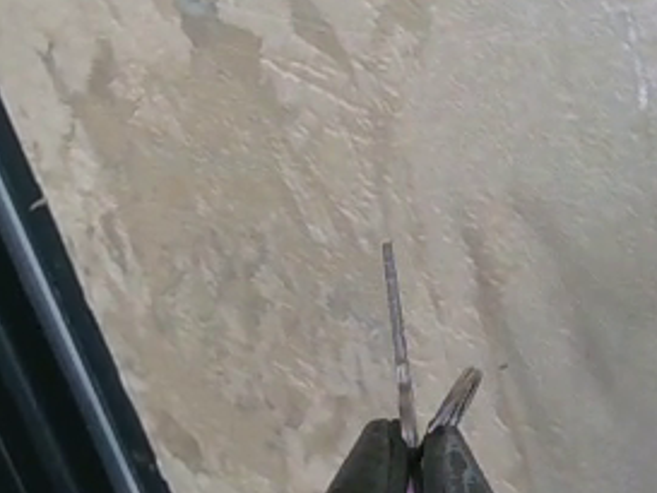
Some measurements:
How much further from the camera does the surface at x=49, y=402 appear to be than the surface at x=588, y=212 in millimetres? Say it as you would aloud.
One hundred twenty-nine millimetres

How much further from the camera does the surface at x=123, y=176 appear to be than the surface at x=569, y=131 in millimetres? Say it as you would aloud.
Seventy-eight millimetres

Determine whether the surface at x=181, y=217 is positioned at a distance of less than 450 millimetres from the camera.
Yes

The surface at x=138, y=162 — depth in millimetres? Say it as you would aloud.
Two hundred thirty-seven millimetres

